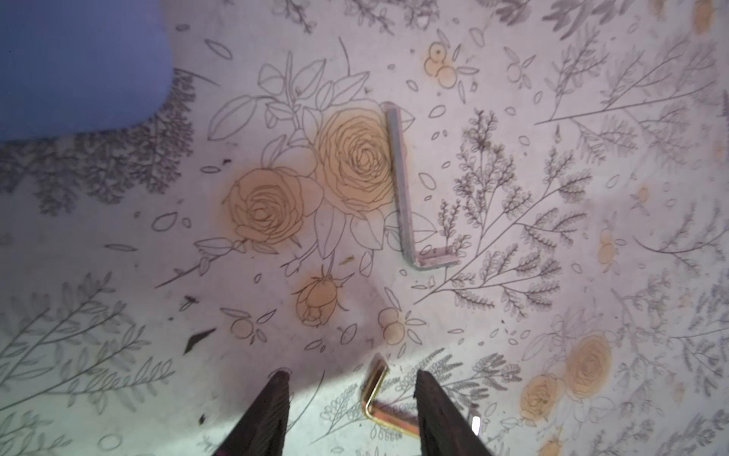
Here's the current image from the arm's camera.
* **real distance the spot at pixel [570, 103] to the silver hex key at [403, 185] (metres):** 0.105
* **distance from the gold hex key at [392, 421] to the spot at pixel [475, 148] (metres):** 0.125
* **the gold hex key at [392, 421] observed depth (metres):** 0.120
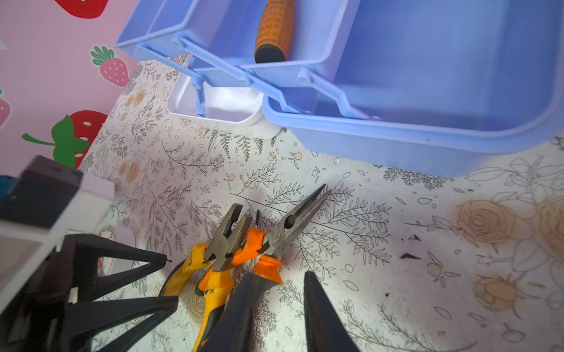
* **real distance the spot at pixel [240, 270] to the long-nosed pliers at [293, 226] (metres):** 0.083
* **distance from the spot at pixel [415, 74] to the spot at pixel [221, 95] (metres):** 0.245
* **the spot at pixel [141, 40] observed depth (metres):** 0.156
